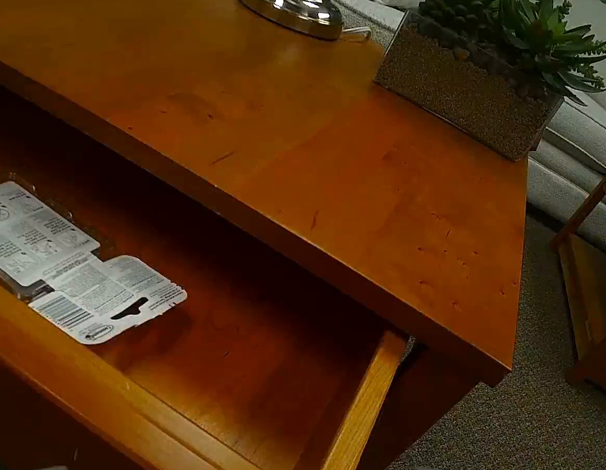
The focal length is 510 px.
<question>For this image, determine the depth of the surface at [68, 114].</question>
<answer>~0.337 m</answer>
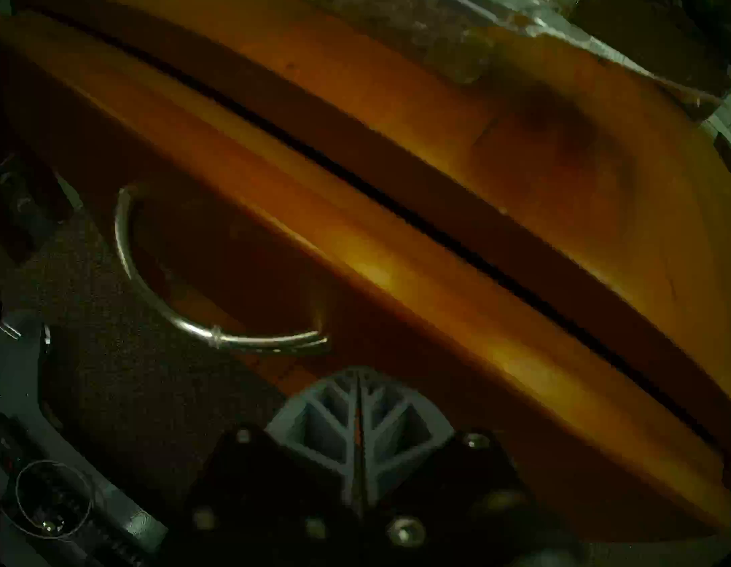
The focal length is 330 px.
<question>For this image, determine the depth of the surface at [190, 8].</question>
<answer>~0.094 m</answer>
